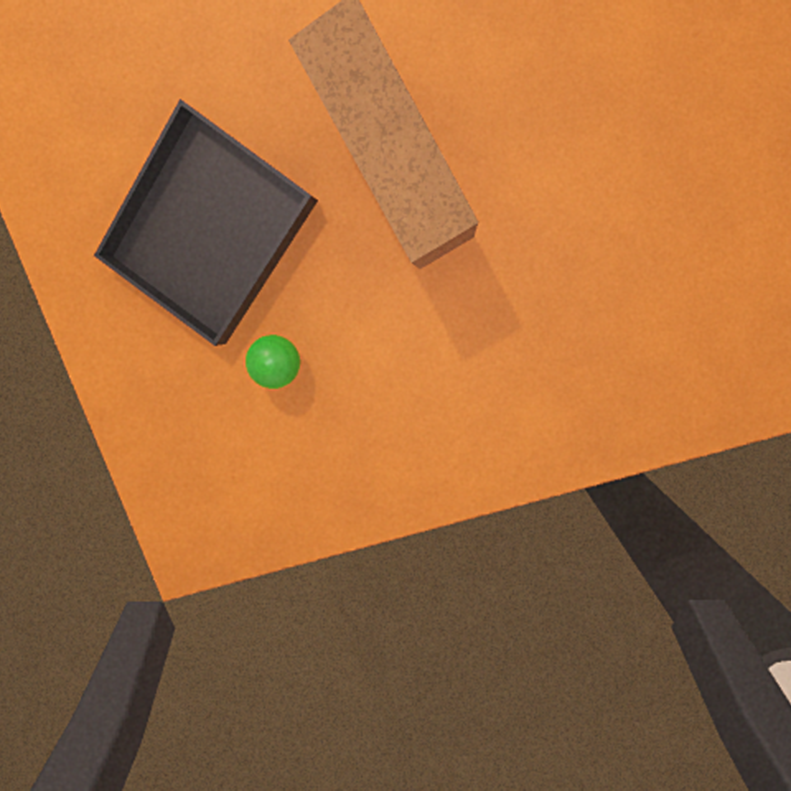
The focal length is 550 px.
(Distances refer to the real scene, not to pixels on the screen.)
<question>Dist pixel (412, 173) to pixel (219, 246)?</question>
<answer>7.2 inches</answer>
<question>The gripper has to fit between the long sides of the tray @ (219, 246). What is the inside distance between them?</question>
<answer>4.5 inches</answer>
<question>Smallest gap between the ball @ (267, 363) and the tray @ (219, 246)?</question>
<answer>1.0 inches</answer>
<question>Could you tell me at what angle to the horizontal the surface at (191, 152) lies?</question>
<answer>0°</answer>
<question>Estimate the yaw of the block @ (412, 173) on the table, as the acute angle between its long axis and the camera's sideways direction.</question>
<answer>60°</answer>
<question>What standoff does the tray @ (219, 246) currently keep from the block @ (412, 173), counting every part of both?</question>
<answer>1.7 inches</answer>
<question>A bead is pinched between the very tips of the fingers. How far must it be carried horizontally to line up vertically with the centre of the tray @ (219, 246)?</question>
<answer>8.9 inches</answer>
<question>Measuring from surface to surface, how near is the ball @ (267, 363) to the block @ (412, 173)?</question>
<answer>4.4 inches</answer>
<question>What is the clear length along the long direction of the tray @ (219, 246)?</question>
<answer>5.2 inches</answer>
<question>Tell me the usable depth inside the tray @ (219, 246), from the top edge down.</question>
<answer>0.7 inches</answer>
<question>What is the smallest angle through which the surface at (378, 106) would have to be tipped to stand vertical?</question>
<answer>90°</answer>
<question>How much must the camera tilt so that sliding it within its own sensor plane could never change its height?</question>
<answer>12°</answer>
